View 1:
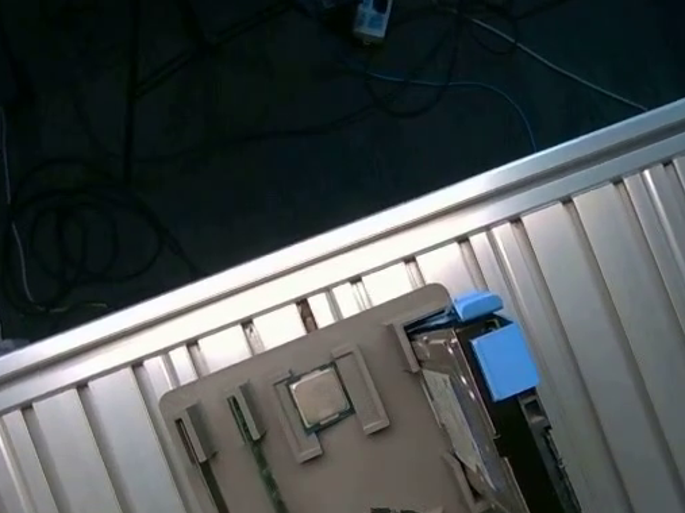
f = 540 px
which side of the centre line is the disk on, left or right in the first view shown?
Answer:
Right.
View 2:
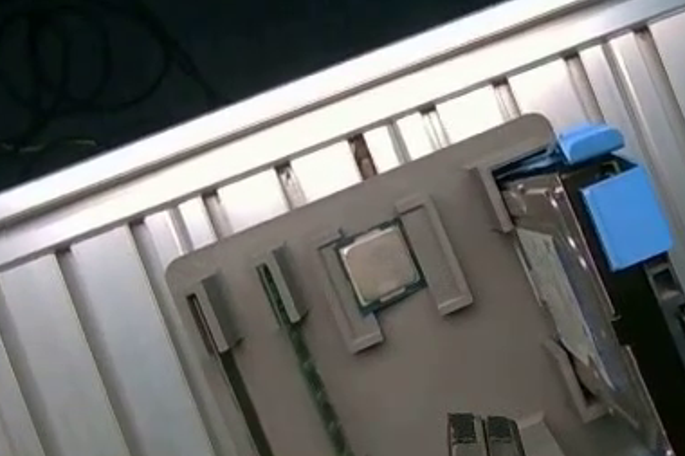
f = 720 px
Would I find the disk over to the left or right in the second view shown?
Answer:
Right.
